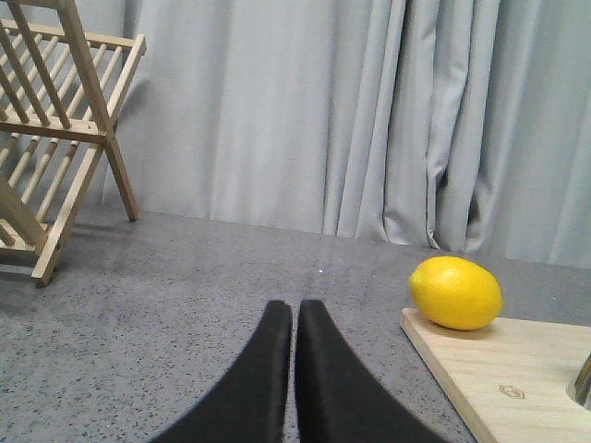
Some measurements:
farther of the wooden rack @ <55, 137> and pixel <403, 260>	Pixel <403, 260>
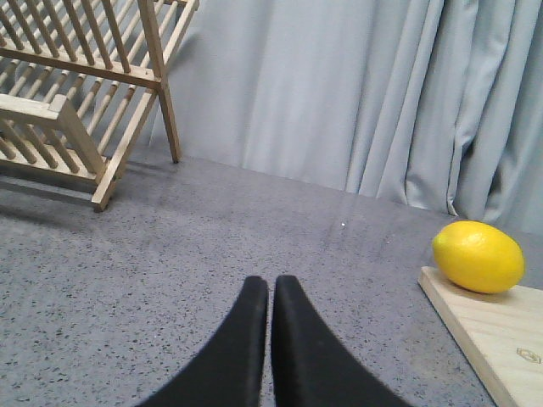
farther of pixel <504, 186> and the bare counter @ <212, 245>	Pixel <504, 186>
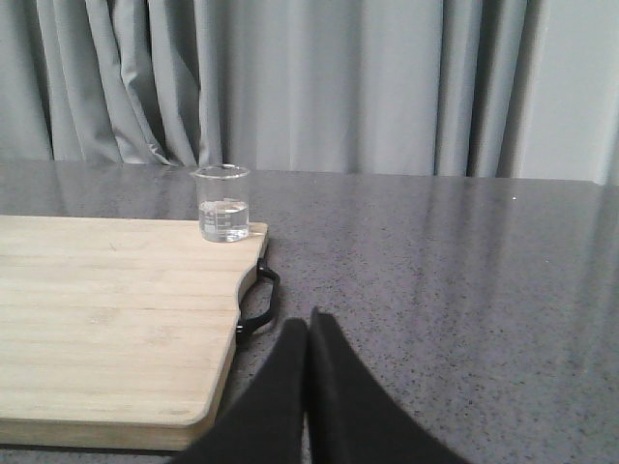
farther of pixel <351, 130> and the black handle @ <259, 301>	Pixel <351, 130>
